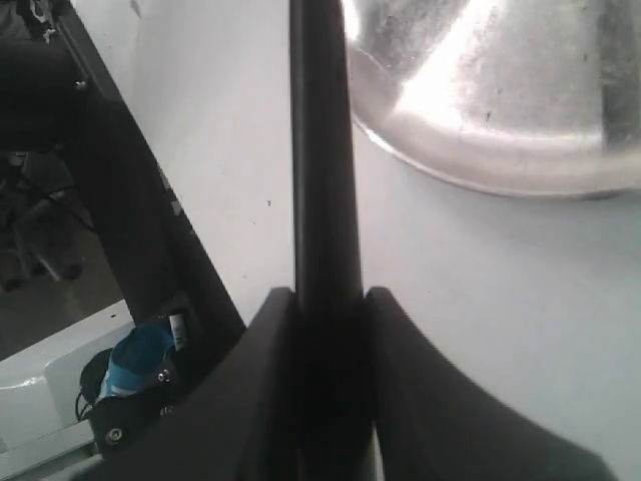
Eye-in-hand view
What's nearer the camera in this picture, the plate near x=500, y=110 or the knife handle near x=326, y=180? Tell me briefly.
Going with the knife handle.
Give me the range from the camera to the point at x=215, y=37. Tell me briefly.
The point at x=215, y=37 sits about 34.1 cm away.
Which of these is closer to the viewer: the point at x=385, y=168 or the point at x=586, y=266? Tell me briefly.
The closer one is the point at x=586, y=266.
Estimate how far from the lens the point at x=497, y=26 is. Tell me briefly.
Somewhere near 21.1 cm.
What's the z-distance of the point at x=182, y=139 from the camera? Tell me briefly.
I'd estimate 37.0 cm.
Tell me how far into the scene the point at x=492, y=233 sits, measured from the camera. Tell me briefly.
Maybe 21.8 cm.
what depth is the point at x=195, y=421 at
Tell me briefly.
Roughly 7.0 cm.
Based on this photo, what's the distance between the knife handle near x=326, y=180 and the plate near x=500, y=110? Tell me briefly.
Estimated: 12.9 cm.
